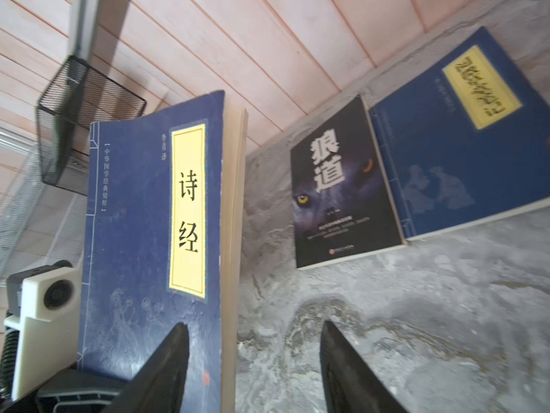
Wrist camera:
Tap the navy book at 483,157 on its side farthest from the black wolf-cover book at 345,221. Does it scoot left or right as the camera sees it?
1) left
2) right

1

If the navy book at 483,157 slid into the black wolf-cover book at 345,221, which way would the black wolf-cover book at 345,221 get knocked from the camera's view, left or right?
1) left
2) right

1

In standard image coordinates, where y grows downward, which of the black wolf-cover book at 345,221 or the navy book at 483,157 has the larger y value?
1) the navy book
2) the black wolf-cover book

2

